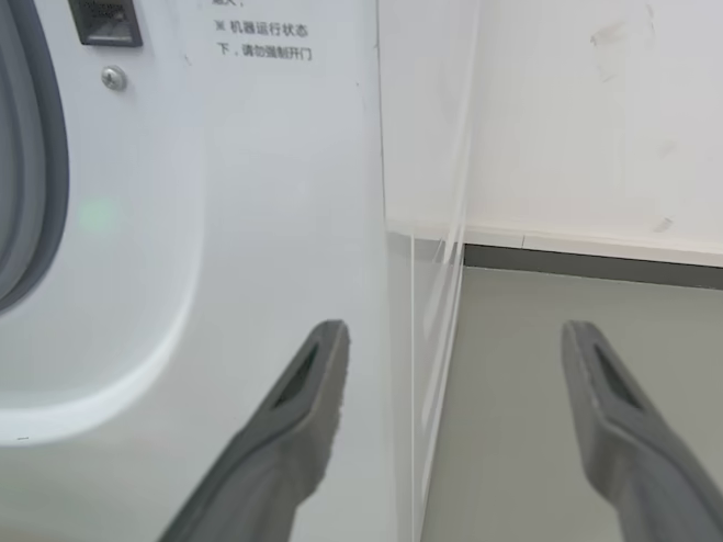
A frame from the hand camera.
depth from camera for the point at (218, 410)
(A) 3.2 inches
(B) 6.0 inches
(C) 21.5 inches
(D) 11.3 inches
D

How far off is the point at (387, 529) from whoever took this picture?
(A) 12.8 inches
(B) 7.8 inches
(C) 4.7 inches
A

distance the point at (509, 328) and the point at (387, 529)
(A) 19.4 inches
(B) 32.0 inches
A

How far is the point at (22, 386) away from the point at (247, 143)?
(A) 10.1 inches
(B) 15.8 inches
A

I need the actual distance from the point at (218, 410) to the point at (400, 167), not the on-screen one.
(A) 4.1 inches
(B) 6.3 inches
B

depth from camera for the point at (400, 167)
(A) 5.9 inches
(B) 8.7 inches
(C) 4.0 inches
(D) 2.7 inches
B

